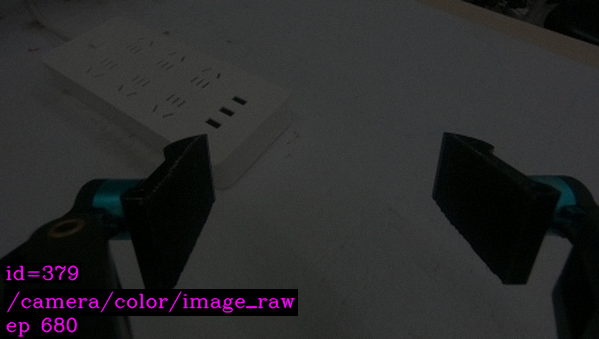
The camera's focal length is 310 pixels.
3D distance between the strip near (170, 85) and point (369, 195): 7 in
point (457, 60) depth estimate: 12 in
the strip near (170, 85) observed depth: 10 in
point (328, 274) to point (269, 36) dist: 10 in
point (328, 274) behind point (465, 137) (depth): 3 in
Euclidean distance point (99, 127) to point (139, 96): 2 in
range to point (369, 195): 8 in
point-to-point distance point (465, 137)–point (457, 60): 10 in
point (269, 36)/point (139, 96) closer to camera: point (139, 96)
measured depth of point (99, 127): 10 in
